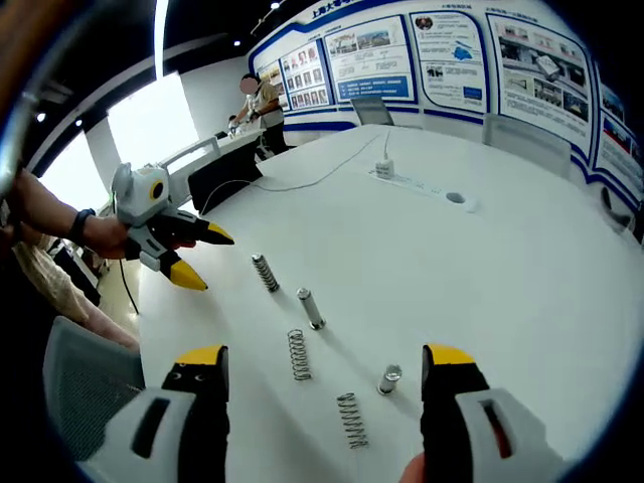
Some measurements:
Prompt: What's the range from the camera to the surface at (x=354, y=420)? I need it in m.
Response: Looks like 0.129 metres.

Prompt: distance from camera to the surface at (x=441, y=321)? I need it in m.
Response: Its depth is about 0.184 metres.

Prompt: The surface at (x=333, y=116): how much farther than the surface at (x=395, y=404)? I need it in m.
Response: Depth difference is 2.390 metres.

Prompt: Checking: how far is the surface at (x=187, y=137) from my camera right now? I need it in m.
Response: About 3.046 metres.

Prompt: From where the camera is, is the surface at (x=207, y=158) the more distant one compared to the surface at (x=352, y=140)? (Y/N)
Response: Y

